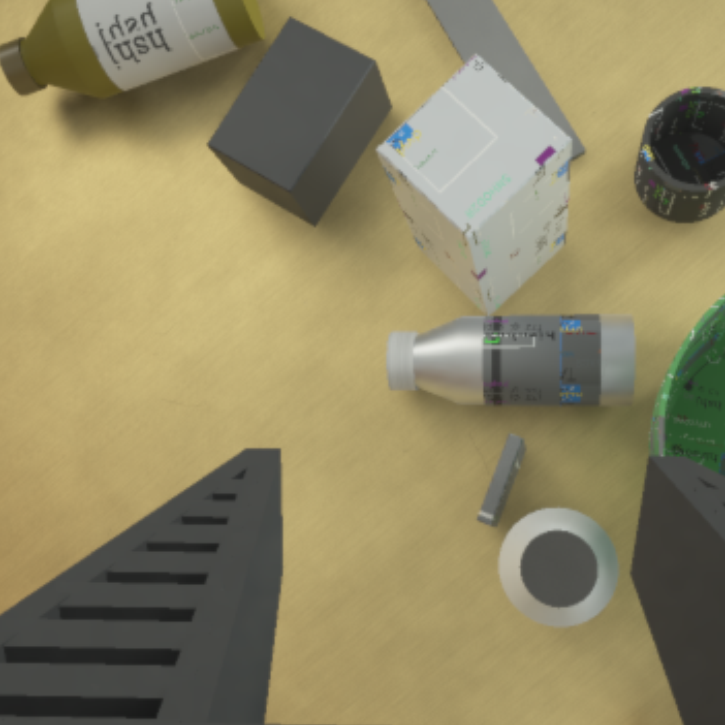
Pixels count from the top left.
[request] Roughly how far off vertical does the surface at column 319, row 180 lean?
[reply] 0°
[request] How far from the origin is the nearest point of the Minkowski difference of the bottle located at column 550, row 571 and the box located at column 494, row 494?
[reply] 9 mm
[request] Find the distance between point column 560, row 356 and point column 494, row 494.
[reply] 72 mm
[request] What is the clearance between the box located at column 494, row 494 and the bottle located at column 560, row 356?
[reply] 17 mm
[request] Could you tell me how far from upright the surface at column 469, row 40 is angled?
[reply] 89°
